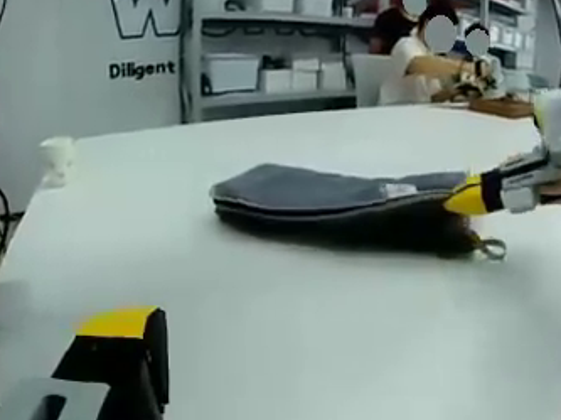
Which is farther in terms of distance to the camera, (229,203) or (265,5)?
(265,5)

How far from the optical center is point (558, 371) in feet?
0.619

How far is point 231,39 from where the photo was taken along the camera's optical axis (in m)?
2.679

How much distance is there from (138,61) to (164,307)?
2622 mm

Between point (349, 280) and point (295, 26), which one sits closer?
point (349, 280)

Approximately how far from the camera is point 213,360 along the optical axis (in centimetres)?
25.9

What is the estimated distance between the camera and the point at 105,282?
35.1 cm

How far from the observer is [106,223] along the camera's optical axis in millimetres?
481

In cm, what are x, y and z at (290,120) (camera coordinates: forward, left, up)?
(120.9, -3.1, 30.7)

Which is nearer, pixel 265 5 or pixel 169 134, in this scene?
pixel 169 134

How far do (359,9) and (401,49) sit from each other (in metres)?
1.667

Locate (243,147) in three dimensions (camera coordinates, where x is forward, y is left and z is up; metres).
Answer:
(0.859, 0.092, 0.148)

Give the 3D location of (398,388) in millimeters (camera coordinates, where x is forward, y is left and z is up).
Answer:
(218, -74, -128)

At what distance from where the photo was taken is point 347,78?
2.924 meters

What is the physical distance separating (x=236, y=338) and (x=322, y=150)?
599 mm

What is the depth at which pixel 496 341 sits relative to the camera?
0.782 feet

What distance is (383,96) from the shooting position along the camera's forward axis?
1950mm

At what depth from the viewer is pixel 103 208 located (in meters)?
0.528

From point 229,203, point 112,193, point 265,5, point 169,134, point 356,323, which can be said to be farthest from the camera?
point 265,5

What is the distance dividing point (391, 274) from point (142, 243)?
300mm

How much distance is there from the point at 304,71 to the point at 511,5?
114.34 inches

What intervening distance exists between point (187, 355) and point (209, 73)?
7.897 feet

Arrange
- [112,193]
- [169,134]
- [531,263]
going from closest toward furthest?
[531,263] < [112,193] < [169,134]
